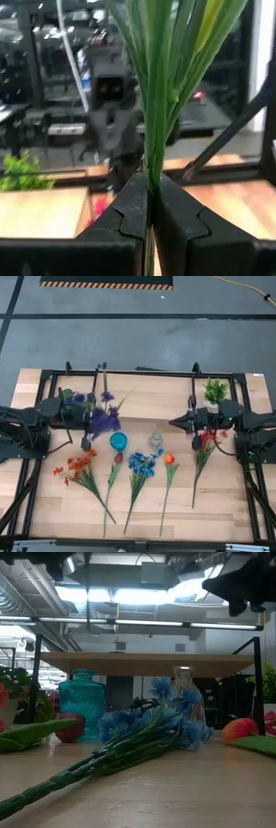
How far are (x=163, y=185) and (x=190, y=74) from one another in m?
0.040

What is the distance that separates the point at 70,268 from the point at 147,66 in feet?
0.242

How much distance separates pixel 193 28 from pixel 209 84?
3.776m

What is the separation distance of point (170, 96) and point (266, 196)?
0.635m

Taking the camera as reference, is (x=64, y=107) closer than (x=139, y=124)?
No

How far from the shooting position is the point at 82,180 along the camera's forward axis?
0.723 metres

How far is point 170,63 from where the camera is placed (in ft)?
0.296

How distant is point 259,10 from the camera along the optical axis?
9.949ft

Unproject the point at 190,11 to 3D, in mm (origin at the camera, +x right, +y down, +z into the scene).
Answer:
(17, -41, 86)

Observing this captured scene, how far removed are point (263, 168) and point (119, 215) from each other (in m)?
0.715

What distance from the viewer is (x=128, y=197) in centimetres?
8.2

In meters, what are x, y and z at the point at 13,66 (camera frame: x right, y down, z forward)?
(-1.483, -0.856, 3.001)

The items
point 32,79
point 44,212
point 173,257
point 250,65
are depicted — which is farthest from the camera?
point 250,65

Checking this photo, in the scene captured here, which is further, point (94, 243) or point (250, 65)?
point (250, 65)

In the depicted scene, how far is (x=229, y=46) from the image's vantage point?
3418 millimetres

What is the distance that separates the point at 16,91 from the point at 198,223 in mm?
3360

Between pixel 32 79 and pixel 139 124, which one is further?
pixel 32 79

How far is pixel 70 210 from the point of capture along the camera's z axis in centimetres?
36.5

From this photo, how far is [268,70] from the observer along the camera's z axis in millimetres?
622

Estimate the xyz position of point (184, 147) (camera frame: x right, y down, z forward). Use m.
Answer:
(0.169, 0.036, 0.979)

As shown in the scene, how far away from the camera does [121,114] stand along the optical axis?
1.170ft

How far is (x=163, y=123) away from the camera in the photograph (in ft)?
0.315

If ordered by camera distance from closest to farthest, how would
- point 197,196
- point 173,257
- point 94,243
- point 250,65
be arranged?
point 94,243
point 173,257
point 197,196
point 250,65
